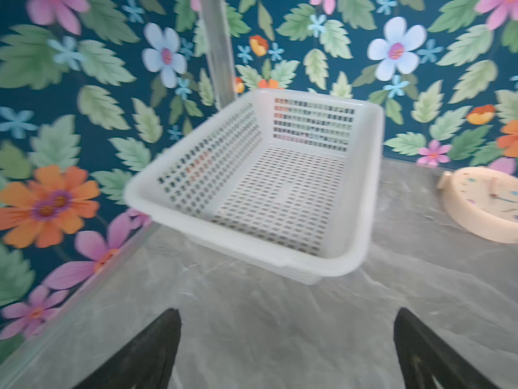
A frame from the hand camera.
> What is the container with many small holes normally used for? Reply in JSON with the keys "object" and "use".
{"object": "plastic basket", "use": "holding, sorting or carrying small items"}
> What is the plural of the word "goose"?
Geese
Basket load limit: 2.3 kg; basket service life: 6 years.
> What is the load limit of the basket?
2.3 kg
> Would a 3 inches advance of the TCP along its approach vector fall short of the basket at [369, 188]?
Yes.
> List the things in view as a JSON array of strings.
["white plastic basket", "round pale pink object", "grey tabletop", "blue floral backdrop", "upright metal post", "two dark gripper fingers"]
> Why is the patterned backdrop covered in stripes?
It isn't striped; it has flowers and leaves.
